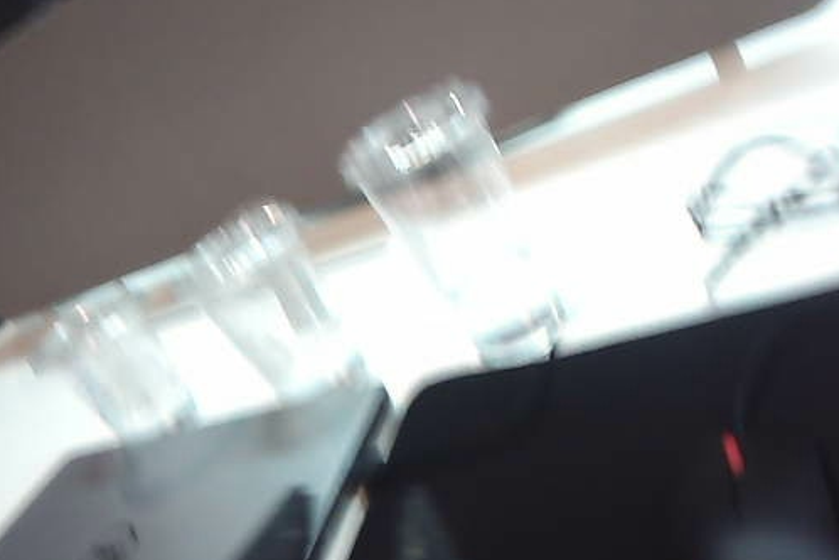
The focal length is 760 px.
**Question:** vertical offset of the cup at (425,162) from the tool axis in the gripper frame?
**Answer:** Move 107 mm down.

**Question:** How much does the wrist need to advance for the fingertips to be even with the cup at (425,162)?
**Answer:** About 304 mm along the axis.

